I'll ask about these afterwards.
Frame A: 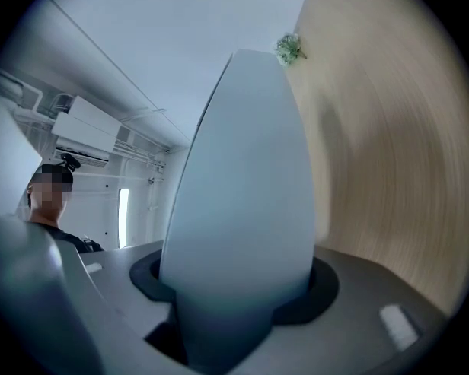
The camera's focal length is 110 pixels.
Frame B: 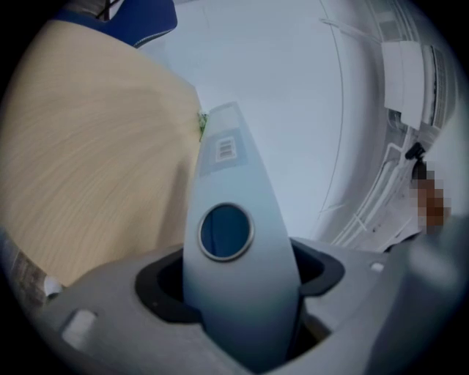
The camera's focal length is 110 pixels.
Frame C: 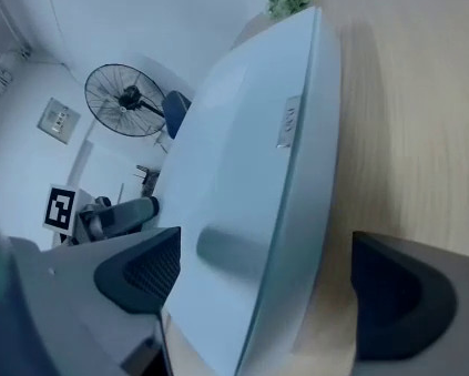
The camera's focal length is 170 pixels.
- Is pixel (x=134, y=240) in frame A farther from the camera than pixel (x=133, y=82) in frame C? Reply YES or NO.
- YES
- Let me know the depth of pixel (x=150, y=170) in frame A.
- around 2.60 m
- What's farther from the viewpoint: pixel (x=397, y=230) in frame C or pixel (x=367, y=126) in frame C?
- pixel (x=367, y=126) in frame C
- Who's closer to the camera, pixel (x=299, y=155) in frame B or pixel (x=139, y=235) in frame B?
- pixel (x=139, y=235) in frame B
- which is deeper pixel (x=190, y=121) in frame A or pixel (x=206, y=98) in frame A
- pixel (x=190, y=121) in frame A
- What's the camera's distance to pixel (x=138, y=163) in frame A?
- around 2.17 m
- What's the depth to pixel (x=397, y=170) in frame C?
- around 0.09 m
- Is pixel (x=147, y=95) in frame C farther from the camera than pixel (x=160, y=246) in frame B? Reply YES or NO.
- YES
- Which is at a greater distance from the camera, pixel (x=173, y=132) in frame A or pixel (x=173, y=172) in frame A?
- pixel (x=173, y=172) in frame A
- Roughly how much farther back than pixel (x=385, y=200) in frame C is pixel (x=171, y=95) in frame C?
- around 0.67 m
